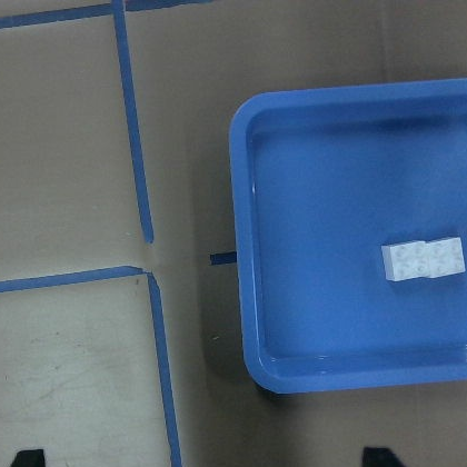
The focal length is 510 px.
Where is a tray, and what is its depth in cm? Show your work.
Location: (347, 171)
Endpoints: (372, 86), (392, 384)
Apparent span = sqrt((392 - 372)^2 + (384 - 86)^2) = 299 px
Real span: about 26.4 cm
Depth = focal length * real span / apparent span = 510 * 26.4 / 299 = 45.0 cm
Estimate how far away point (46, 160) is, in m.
0.48
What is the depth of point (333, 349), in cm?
49.0
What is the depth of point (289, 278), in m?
0.48
